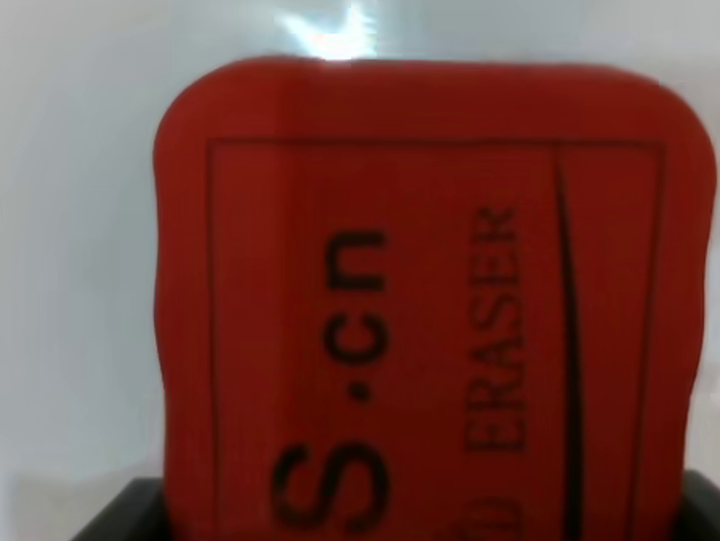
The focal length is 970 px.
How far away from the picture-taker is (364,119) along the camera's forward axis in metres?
0.088

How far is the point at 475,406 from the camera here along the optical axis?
9.2 centimetres

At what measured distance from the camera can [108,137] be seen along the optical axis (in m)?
0.152

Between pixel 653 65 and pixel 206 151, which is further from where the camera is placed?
pixel 653 65

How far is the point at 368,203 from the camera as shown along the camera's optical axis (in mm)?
89

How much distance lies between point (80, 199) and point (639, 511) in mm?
99

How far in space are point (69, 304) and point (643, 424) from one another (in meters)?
0.099

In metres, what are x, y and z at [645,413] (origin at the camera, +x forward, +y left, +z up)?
(0.092, -0.027, -0.014)

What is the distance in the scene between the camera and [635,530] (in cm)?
9.4

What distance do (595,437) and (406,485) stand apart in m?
0.019

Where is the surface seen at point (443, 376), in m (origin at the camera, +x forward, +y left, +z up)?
(0.091, -0.008, -0.010)

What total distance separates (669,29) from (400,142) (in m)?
0.081

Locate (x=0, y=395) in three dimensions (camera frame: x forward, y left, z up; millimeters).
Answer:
(161, 58, -20)

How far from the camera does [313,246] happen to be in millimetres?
89

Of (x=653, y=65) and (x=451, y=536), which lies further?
(x=653, y=65)

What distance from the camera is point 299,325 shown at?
0.297 ft

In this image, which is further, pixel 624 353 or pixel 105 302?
pixel 105 302

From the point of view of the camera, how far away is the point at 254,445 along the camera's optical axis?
9.2cm

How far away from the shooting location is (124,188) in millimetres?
154

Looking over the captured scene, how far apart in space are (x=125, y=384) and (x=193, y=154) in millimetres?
82
